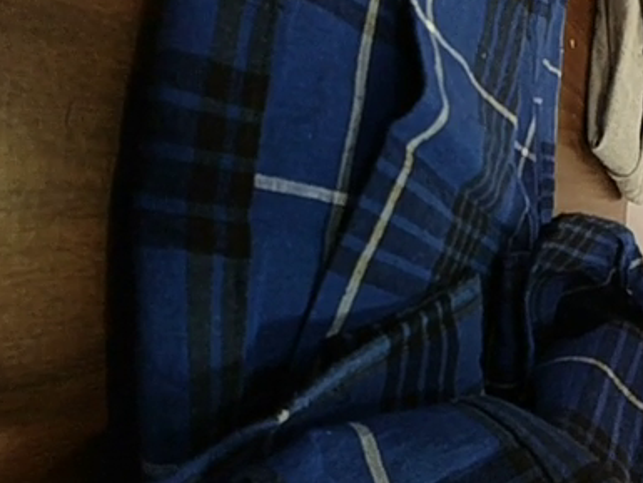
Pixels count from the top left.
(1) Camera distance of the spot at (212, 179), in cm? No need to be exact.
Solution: ~11 centimetres
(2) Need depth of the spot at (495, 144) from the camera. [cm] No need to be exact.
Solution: ~19 centimetres
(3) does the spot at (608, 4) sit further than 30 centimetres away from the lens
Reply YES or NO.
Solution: YES
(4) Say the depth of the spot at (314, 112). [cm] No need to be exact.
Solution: ~13 centimetres
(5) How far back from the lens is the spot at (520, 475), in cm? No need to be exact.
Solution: ~12 centimetres
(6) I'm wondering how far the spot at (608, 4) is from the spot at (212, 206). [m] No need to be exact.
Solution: ~0.43 metres
